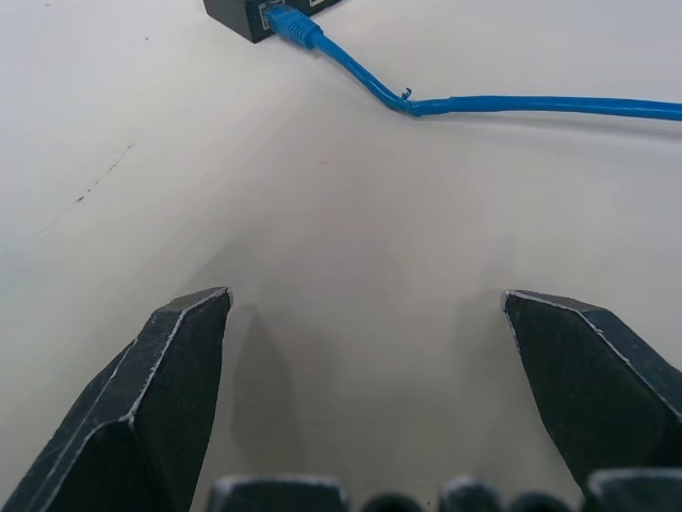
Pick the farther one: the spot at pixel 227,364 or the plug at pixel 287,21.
That's the plug at pixel 287,21.
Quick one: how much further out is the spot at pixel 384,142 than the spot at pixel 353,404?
47mm.
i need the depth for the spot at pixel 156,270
Depth: 118mm.
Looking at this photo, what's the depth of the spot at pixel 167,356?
The camera is 65mm from the spot at pixel 167,356.
